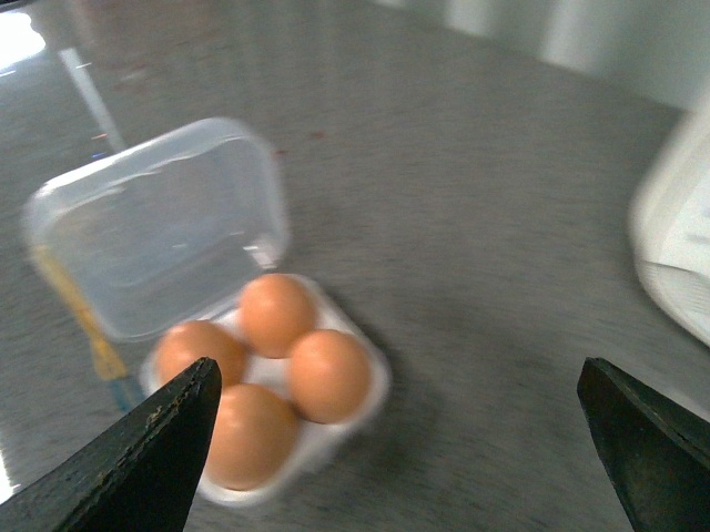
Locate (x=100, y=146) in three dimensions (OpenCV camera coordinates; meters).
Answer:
(-0.253, -0.124, 0.433)

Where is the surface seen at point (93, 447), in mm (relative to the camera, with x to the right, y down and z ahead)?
(-42, 28, 70)

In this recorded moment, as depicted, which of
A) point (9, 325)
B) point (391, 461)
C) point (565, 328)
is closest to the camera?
point (391, 461)

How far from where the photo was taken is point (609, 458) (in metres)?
0.09

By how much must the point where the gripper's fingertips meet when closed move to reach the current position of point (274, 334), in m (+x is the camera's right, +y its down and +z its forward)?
(-0.048, 0.008, 0.119)

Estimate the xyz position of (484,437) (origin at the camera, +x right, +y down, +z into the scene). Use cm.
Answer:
(6.6, 8.5, 22.7)

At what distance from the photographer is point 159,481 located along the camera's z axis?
76 mm

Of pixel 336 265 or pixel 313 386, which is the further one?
pixel 336 265

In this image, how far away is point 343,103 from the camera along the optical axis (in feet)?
1.53

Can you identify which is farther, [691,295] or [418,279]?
[418,279]

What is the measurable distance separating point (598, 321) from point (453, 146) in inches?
8.06

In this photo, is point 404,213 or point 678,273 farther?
point 404,213

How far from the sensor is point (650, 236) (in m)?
0.24

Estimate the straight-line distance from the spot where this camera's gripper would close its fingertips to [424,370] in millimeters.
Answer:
160

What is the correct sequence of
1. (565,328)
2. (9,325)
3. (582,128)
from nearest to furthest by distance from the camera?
(565,328), (9,325), (582,128)

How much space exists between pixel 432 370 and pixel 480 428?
41mm

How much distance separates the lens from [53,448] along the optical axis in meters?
0.23

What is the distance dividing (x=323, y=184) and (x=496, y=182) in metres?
0.14

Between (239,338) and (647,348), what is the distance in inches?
9.06

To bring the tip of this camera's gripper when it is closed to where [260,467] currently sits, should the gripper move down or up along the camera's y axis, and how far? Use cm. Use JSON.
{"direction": "down", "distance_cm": 5.7}

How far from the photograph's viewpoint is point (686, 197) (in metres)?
0.21

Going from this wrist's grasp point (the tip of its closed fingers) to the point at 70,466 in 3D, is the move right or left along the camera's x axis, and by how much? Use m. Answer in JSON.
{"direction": "left", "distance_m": 0.051}

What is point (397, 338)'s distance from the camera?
0.883ft

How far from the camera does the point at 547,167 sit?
36.8 cm

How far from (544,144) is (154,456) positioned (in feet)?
1.32

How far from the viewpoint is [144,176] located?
0.18 metres

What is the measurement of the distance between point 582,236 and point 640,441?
0.26 metres
